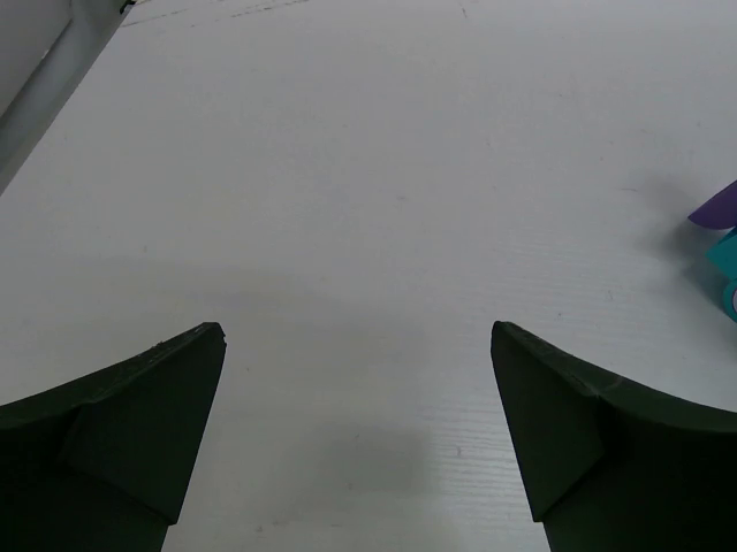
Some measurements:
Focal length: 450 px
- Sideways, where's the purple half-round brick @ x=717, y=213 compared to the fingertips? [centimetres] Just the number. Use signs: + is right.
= 20.7
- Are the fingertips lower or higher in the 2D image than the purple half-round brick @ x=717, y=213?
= lower
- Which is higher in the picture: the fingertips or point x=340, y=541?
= the fingertips
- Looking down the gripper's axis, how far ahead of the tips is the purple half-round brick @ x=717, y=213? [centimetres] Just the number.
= 11.1
